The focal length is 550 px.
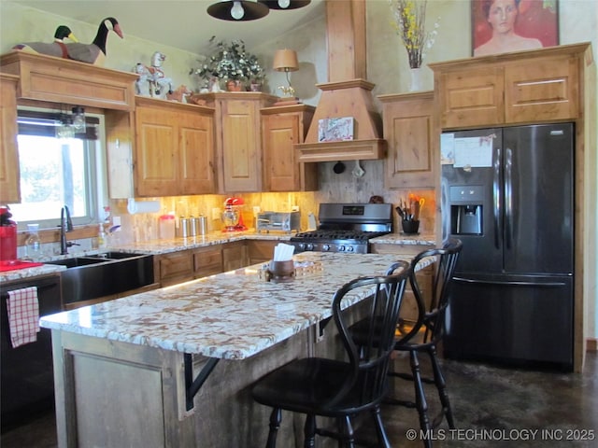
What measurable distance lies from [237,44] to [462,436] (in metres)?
4.21

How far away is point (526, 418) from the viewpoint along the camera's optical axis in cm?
314

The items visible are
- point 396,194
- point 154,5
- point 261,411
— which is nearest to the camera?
point 261,411

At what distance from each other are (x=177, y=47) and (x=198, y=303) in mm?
3813

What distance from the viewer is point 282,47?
578 cm

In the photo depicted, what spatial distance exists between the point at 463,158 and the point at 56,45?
3.00 meters

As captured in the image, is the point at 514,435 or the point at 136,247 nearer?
the point at 514,435

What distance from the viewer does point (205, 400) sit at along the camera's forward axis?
1.91 m

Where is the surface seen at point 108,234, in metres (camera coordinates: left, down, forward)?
(1.59, 0.09, 4.57)

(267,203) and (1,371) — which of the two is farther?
(267,203)

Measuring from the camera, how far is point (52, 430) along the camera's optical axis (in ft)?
10.3

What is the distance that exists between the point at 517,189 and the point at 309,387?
253 cm

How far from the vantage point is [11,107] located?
3510mm

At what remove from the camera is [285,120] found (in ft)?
17.5

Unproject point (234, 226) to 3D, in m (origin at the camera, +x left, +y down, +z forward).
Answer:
(0.67, 0.02, 5.70)

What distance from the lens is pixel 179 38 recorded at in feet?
17.0

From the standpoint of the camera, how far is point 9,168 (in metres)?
3.52

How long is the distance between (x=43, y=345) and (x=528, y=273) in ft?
10.6

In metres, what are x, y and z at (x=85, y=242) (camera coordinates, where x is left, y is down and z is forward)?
(1.71, 0.15, 4.37)

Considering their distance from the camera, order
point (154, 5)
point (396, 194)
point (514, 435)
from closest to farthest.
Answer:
1. point (514, 435)
2. point (154, 5)
3. point (396, 194)

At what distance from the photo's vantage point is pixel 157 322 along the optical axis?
190 centimetres

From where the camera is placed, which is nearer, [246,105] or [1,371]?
[1,371]

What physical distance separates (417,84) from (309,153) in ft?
3.78
